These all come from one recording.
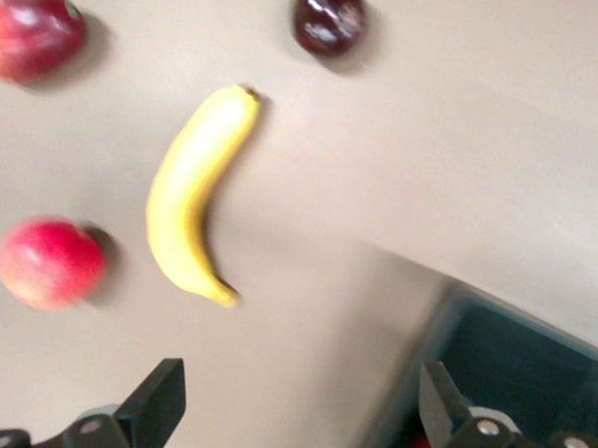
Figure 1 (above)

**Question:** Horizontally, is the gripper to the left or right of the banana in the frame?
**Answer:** Right

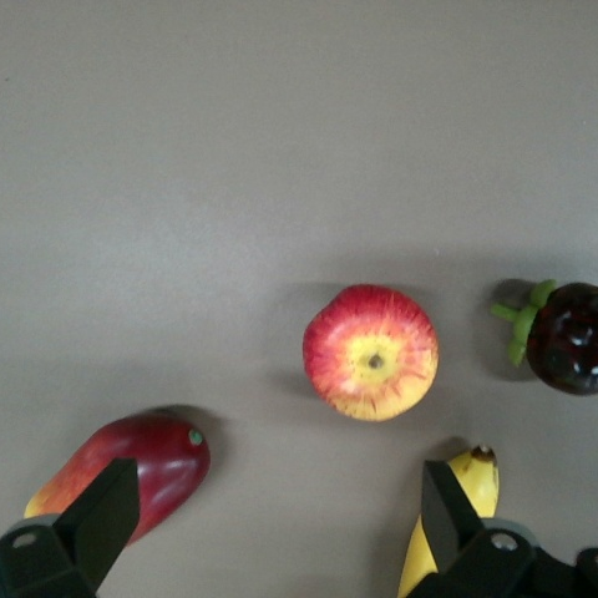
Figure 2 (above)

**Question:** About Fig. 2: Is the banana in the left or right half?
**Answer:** Right

